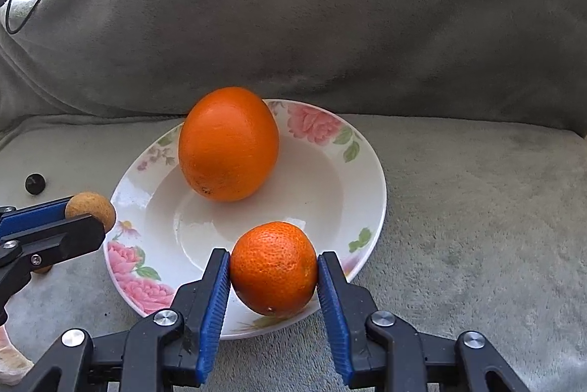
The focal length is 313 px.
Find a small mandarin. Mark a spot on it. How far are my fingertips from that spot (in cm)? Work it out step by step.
Where the fingertips would meet: at (273, 267), depth ≈ 12.9 cm
Small mandarin: at (274, 268), depth ≈ 10.6 cm
Ahead = object depth - fingertip depth = 10.6 - 12.9 = -2.3 cm
Right of the fingertips ≈ 0.1 cm
Down from the fingertips ≈ -0.6 cm
Total distance = √(ahead² + right² + down²) = √((-2.3)² + 0.1² + (-0.6)²) = 2.4 cm
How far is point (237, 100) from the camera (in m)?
0.188
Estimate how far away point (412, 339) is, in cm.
6.7
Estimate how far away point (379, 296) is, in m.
0.156
